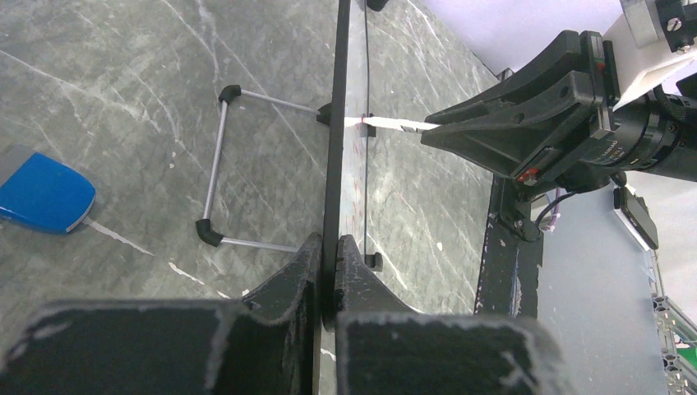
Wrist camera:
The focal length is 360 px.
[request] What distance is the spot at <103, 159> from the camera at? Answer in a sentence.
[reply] From where the picture was taken, the spot at <103, 159> is about 263 mm away.
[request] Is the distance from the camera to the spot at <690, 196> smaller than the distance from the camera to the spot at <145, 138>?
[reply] no
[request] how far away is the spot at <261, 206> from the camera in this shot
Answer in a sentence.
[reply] Looking through the camera, the spot at <261, 206> is about 322 mm away.
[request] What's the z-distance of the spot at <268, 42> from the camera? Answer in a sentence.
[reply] Judging by eye, the spot at <268, 42> is 393 mm from the camera.
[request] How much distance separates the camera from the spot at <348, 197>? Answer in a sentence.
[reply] The spot at <348, 197> is at a depth of 159 mm.
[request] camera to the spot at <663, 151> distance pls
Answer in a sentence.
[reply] The spot at <663, 151> has a depth from the camera of 243 mm.
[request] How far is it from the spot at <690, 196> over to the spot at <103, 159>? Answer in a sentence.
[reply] The real-world distance between the spot at <690, 196> and the spot at <103, 159> is approximately 1362 mm.
